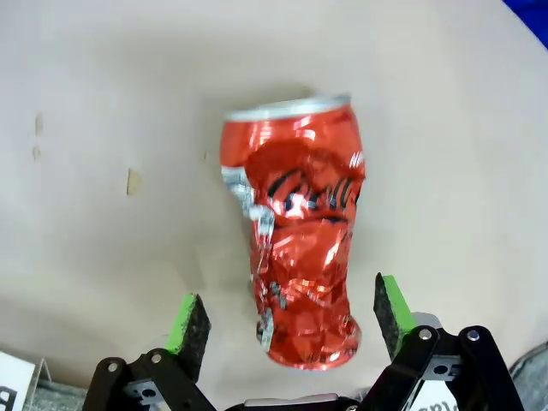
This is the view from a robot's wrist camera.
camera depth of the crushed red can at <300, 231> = 0.12 m
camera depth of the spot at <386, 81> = 0.15 m
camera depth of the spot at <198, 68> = 0.12 m
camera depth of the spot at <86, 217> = 0.13 m
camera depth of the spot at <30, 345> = 0.15 m
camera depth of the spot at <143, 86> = 0.12 m
